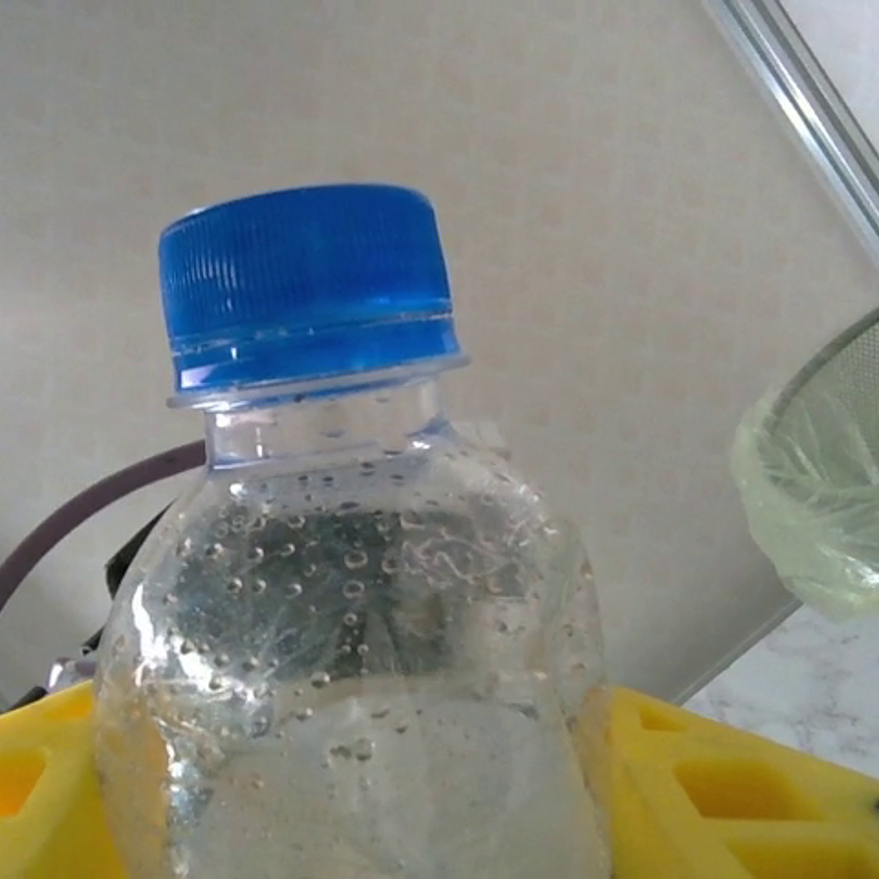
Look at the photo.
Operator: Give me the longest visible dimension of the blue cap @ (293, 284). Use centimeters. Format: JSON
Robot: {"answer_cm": 3.4}
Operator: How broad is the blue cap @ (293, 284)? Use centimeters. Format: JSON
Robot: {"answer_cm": 2.1}
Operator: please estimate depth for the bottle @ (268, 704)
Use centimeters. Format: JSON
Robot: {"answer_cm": 6.3}
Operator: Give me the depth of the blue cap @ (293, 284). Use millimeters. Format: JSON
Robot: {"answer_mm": 79}
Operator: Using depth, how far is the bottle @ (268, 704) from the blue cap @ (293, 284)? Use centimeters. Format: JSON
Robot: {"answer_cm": 4.3}
